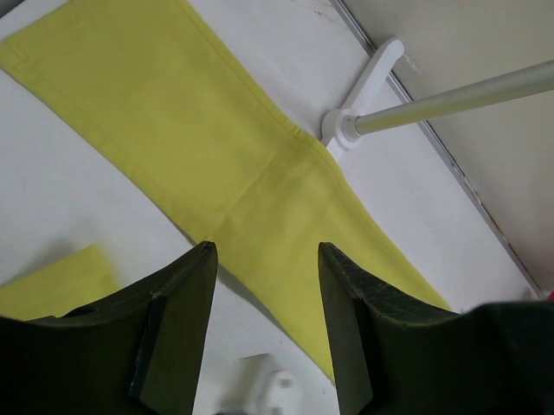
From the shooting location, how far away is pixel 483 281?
0.678m

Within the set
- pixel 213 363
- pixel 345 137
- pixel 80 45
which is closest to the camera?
pixel 80 45

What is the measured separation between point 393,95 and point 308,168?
0.765 feet

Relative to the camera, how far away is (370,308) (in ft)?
0.247

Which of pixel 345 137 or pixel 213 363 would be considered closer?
pixel 213 363

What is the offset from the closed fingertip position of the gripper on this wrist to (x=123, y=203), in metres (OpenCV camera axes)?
(-0.146, -0.025, 0.179)

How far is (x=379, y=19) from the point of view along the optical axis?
0.494 meters

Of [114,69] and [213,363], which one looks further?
[213,363]

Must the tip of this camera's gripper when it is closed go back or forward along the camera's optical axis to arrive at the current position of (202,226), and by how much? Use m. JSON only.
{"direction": "forward", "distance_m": 0.218}

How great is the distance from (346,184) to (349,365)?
39.4 centimetres

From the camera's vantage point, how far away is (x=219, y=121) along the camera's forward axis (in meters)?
0.381

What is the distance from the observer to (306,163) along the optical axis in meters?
0.422

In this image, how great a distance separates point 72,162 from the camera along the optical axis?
307 millimetres

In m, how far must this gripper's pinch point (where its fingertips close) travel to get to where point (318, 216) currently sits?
0.292

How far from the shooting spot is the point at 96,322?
0.203ft

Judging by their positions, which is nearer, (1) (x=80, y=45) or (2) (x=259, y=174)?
(1) (x=80, y=45)

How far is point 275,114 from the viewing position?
41.8 cm

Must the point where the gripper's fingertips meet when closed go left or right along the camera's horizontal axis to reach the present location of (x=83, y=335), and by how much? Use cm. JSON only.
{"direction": "left", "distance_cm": 2.3}

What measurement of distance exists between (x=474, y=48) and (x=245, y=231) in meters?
0.400

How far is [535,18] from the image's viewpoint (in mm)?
399

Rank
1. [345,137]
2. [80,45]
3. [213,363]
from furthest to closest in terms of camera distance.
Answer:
[345,137], [213,363], [80,45]

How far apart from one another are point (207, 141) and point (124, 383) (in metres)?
0.332

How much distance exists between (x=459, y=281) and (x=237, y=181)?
0.484 meters

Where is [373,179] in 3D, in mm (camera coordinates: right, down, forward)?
(143, -50, 513)

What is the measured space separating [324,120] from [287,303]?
243 millimetres

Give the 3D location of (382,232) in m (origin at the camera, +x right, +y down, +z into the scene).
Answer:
(0.156, 0.030, 0.515)

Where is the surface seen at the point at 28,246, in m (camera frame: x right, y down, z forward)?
(-0.216, 0.030, 0.288)
